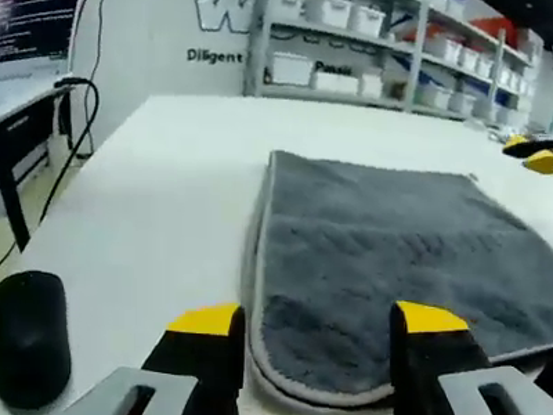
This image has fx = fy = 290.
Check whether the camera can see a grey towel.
Yes
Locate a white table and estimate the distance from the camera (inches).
[167, 192], 12.6 inches
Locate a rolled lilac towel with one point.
No rolled lilac towel in view
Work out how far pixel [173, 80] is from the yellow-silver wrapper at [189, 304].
Not in this picture
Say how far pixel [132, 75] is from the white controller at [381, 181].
Not in frame
